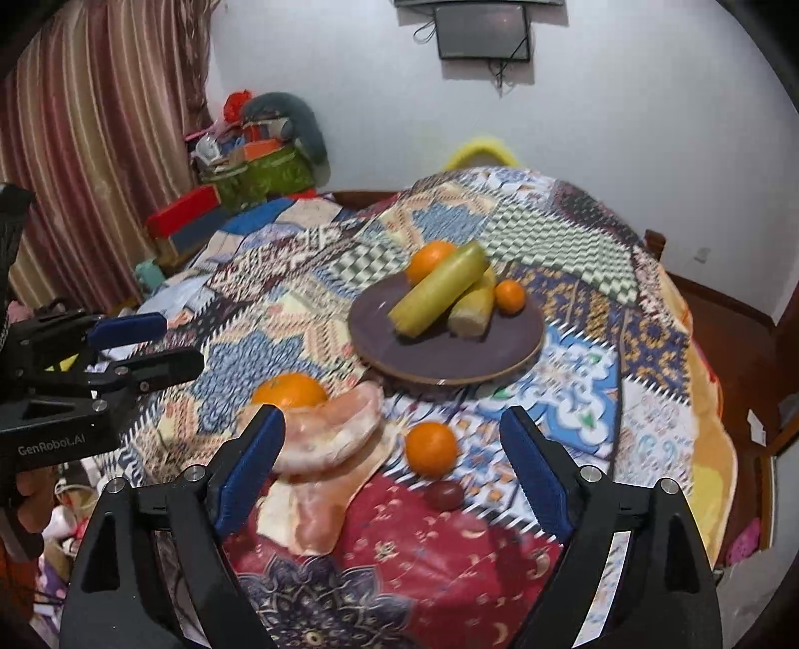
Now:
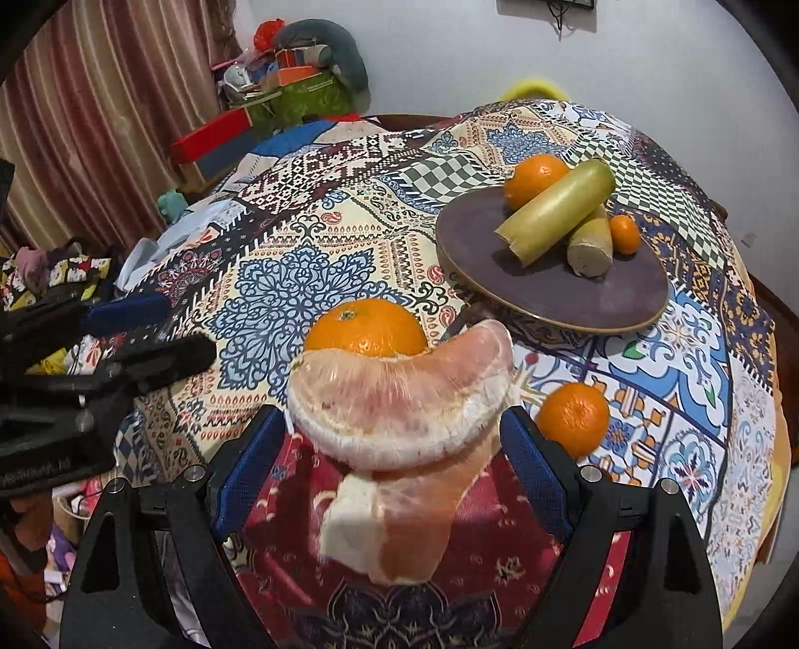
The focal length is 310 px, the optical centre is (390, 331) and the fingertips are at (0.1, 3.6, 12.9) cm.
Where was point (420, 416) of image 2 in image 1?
[309, 442]
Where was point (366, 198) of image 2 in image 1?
[301, 291]
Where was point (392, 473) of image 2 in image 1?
[298, 478]
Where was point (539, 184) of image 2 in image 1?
[429, 269]
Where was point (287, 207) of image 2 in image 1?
[244, 298]
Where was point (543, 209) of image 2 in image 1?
[423, 293]
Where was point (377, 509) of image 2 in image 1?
[292, 502]
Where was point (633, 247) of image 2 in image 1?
[519, 305]
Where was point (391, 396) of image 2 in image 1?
[293, 430]
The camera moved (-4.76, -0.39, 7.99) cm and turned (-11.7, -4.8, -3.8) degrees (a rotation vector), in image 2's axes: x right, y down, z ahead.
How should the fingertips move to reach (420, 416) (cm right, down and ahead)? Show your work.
Same point in image 1: (309, 442)
Lens distortion: too large to triangulate
Depth ≈ 10.9 cm
Right of the camera = (x − centre x) × depth ÷ focal length = (420 − 390) × 10.9 ÷ 310 = 1.1 cm
Down from the camera = (y − centre y) × depth ÷ focal length = (416 − 331) × 10.9 ÷ 310 = 3.0 cm
Offset = (right, down, depth) − fingertips = (1.1, 3.0, 10.9) − (0.1, 3.6, 12.9) = (1.0, -0.6, -2.0) cm
If I closed now, would that point be between the fingertips? maybe
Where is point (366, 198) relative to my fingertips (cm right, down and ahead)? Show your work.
Same point in image 1: (301, 291)
Lens distortion: too large to triangulate
Depth ≈ 25.7 cm
Right of the camera ≈ -2.2 cm
Down from the camera ≈ -11.8 cm
Offset = (right, down, depth) − fingertips = (-2.2, -11.8, 25.7) − (0.1, 3.6, 12.9) = (-2.3, -15.4, 12.8) cm
If I closed now, would that point be between the fingertips? no
